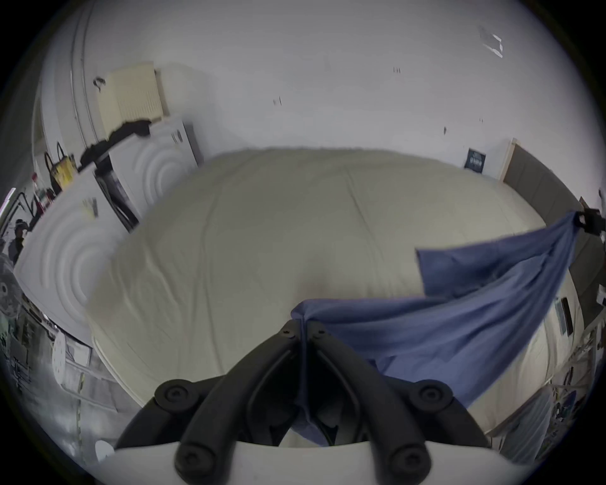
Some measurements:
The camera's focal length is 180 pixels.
Q1. please estimate depth for pixel <297, 204>
Reply in plain English.
A1. Approximately 574 millimeters.

Q2. please estimate depth for pixel <214, 136>
Reply in plain English.
A2. Approximately 969 millimeters.

Q3. please estimate depth for pixel <291, 297>
Reply in plain English.
A3. Approximately 352 millimeters.

Q4. please estimate depth for pixel <271, 157>
Reply in plain English.
A4. Approximately 948 millimeters.

Q5. please estimate depth for pixel <186, 192>
Reply in plain English.
A5. Approximately 759 millimeters.

